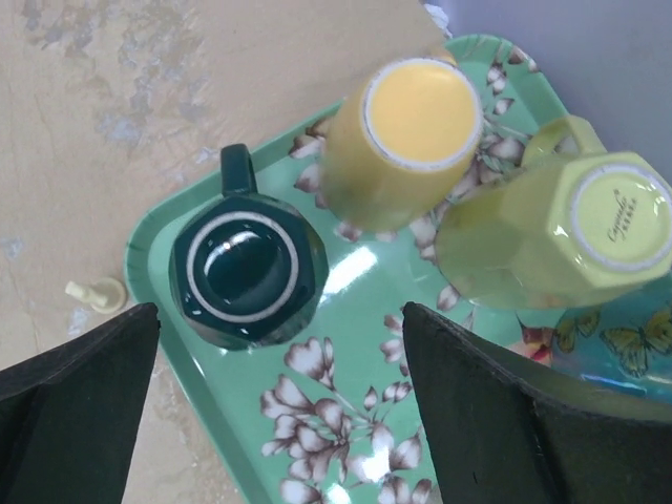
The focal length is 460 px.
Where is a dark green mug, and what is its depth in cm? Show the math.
Pixel: (247, 263)
Opposite edges: (178, 307), (297, 211)
Apparent size = √((297 - 178)² + (307 - 211)²) = 153 px
Actual size ≈ 6.6 cm
Depth = focal length · actual size / apparent size = 460 · 6.6 / 153 = 19.8 cm
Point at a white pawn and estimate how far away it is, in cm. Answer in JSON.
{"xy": [105, 294], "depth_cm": 27.7}
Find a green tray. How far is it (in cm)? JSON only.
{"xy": [312, 422], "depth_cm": 29.4}
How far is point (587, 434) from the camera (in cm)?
6.1
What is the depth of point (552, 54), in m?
0.29
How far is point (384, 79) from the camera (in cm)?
20.9
